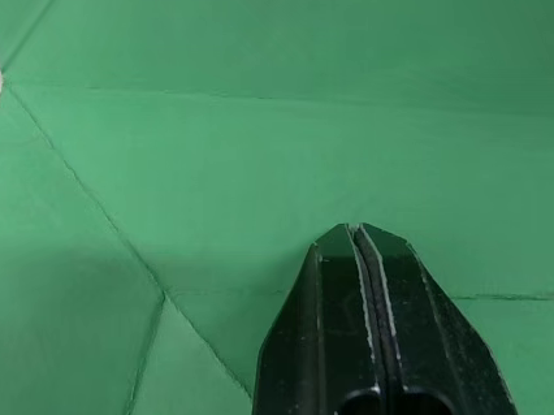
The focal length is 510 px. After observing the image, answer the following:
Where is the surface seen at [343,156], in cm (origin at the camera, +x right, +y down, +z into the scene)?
(1.5, -1.1, 11.1)

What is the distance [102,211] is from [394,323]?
0.067 metres

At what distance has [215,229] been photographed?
0.105 meters

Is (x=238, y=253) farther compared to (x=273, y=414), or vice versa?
(x=238, y=253)

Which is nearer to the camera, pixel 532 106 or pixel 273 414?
pixel 273 414

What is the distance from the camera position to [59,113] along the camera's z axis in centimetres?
11.6

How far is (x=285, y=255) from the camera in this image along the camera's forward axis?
10.2 centimetres

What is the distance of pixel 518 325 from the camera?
0.311ft

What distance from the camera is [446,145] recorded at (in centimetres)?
11.2

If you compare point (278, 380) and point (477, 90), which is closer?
point (278, 380)

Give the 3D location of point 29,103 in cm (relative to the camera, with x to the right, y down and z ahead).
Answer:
(-5.5, -2.3, 11.8)

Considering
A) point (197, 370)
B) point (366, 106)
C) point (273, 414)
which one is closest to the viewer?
point (273, 414)

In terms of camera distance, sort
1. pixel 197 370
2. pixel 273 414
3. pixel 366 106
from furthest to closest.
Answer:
pixel 366 106 > pixel 197 370 > pixel 273 414

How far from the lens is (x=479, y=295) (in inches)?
3.84

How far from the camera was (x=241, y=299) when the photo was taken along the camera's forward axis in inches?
3.89

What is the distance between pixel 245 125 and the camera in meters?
0.114

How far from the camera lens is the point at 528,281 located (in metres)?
0.099

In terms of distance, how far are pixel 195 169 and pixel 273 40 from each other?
32 mm

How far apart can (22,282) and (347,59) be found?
0.258ft

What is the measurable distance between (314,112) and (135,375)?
0.212ft

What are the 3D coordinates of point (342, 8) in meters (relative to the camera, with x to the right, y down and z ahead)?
(0.013, -0.039, 0.101)

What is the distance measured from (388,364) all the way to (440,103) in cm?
7.2
